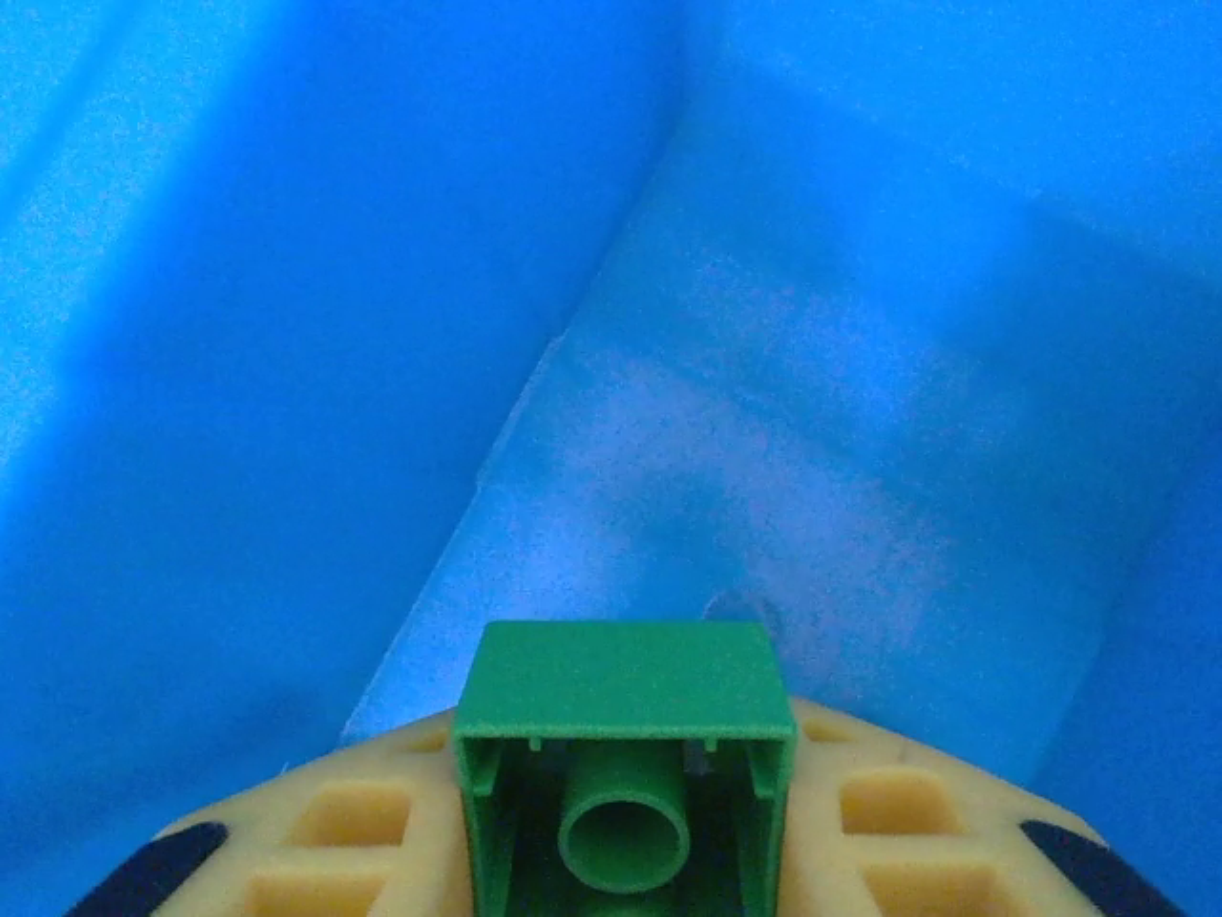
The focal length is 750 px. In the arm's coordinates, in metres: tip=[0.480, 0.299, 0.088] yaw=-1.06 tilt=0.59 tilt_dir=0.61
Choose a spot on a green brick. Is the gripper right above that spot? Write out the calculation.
Green brick: pixel (625, 707)
Spot straight below the gripper: (622, 741)
Gap right in the image ~ 0.002 m
Gap up in the image ~ 0.009 m
Image right, in the arm's axes = (cos(yaw), sin(yaw)) = (cos(-1.06), sin(-1.06)) = (0.489, -0.872)
Image up, in the arm's axes = (-sin(yaw), cos(yaw)) = (0.872, 0.489)
Move = gap right * image right + gap up * image up = 0.002 * (0.489, -0.872) + 0.009 * (0.872, 0.489) = (0.009, 0.003) m
New position = tip + move = (0.480, 0.299) + (0.009, 0.003) = (0.489, 0.302) m
Distance to move = sqrt(0.009**2 + 0.003**2) = 0.009 m
Lined up (within 0.02 m)? 0.009 < 0.02, so yes
